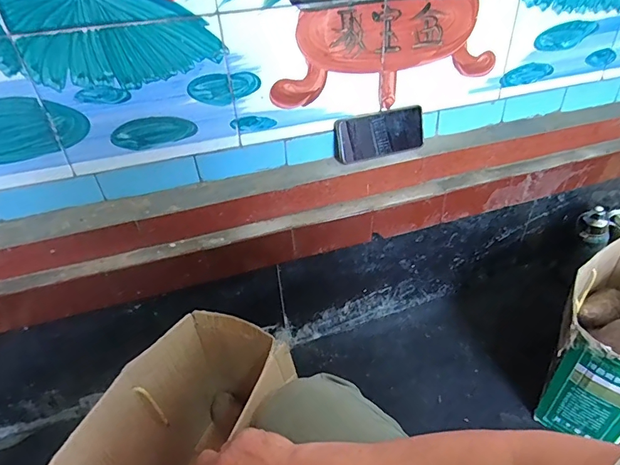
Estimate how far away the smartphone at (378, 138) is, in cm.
77.8
